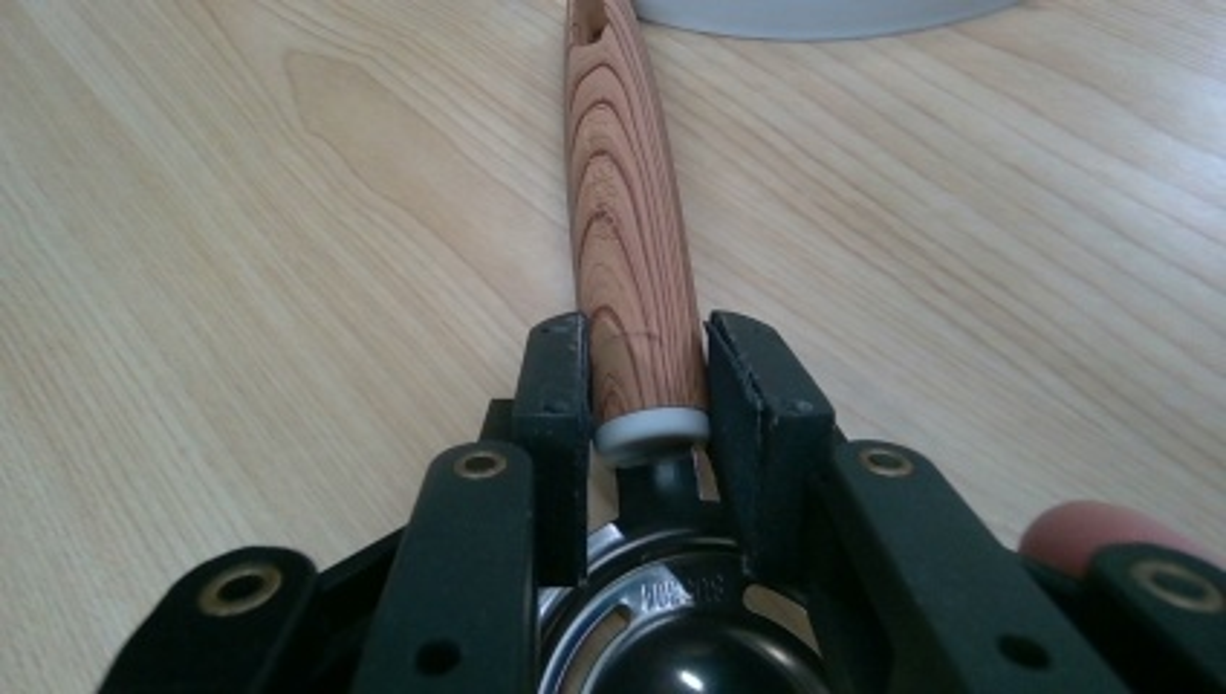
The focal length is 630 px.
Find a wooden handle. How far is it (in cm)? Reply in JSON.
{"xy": [628, 229], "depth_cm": 10.2}
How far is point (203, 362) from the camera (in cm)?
13.7
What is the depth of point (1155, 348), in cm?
11.1
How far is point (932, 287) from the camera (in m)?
0.12
